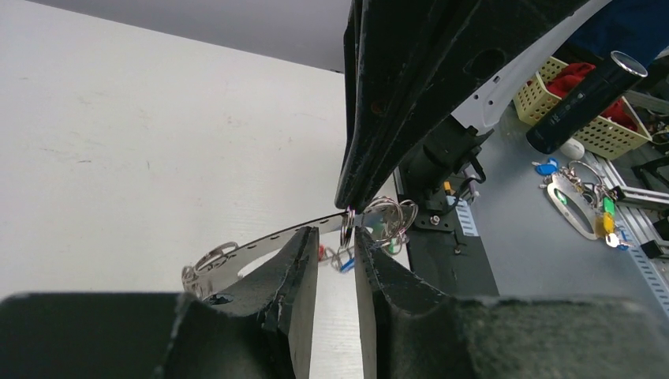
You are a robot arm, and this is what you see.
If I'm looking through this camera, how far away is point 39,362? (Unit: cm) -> Depth: 3.0cm.
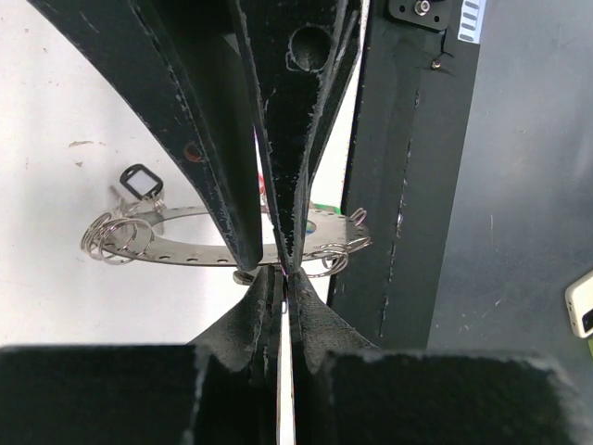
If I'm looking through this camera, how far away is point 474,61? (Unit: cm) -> Depth: 41.9cm.
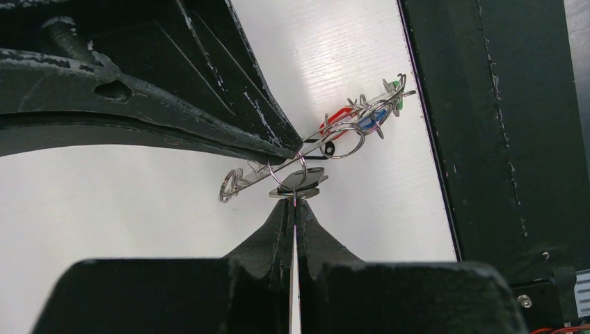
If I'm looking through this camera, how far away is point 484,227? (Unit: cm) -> Depth: 31.9cm.
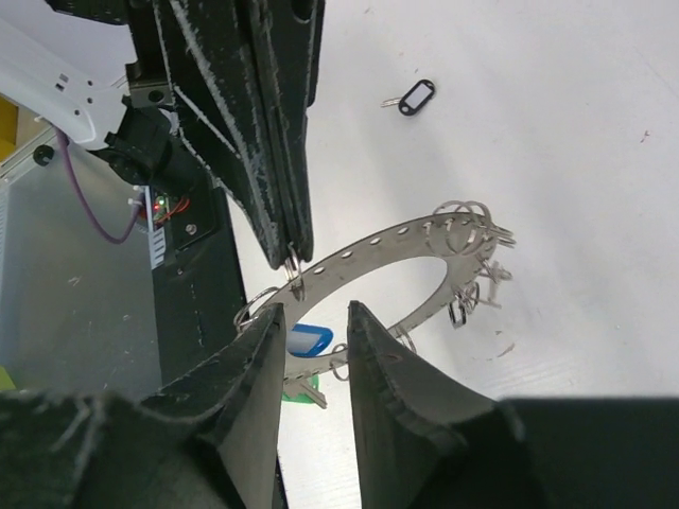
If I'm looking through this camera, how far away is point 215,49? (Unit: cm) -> Depth: 13.6cm.
